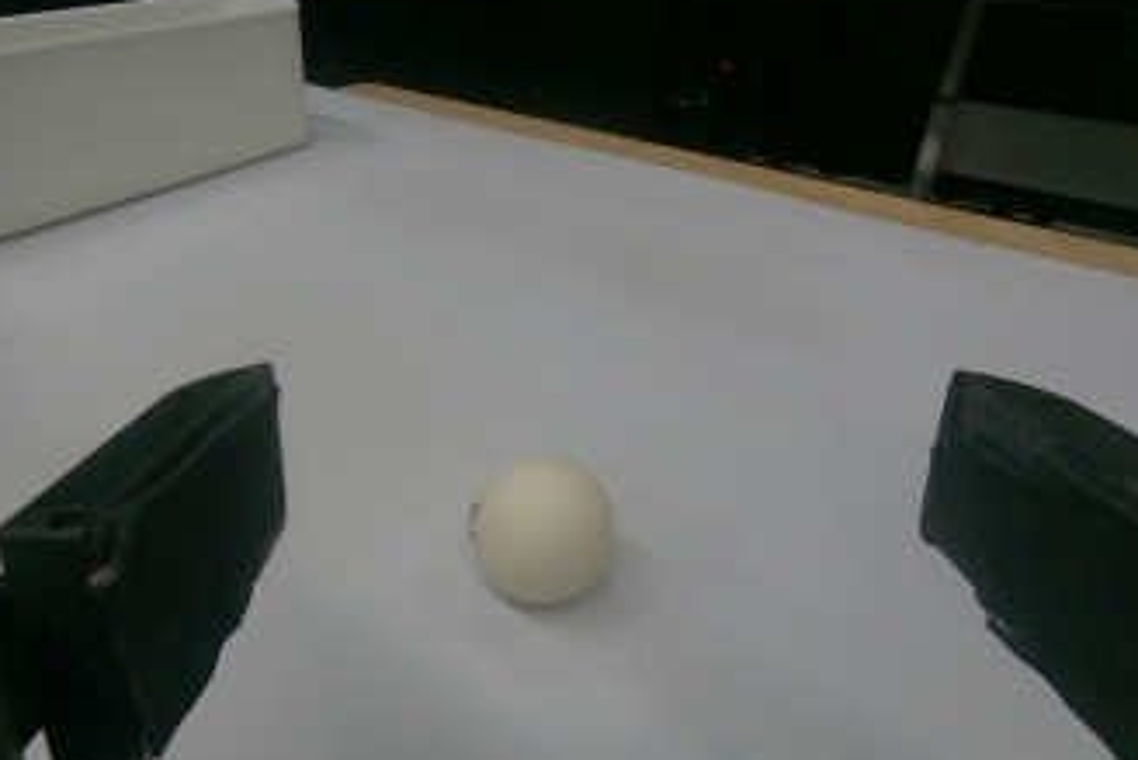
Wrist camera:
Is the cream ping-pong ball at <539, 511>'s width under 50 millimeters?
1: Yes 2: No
1
